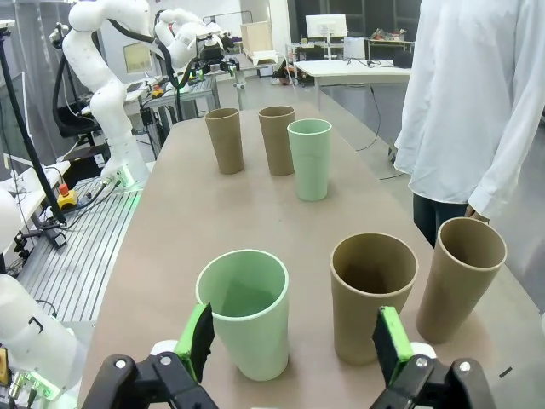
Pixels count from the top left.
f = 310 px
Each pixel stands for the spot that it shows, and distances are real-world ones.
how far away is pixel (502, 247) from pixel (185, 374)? Approximately 33.9cm.
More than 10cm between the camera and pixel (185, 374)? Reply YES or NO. NO.
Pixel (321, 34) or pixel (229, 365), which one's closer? Pixel (229, 365).
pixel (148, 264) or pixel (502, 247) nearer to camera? Pixel (502, 247).
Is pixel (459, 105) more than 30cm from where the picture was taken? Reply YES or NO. YES.
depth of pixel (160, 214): Approximately 68.1cm.
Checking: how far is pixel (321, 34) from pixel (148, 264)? Approximately 539.6cm.
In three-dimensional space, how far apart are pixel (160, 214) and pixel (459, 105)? Approximately 76.1cm.
